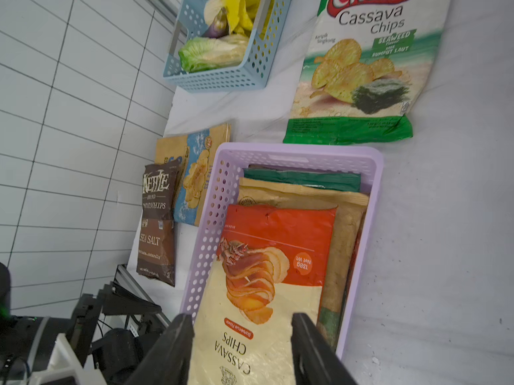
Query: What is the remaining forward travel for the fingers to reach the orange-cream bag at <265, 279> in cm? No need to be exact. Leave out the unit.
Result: 17
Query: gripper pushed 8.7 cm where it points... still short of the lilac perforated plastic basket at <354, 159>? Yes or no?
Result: Yes.
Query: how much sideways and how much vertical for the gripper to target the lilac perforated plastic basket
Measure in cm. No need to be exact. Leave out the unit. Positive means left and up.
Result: -13, 1
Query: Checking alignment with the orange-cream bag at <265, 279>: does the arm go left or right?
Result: right
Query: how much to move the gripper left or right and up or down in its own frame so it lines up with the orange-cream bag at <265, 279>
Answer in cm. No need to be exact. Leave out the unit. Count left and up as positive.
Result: -3, -15
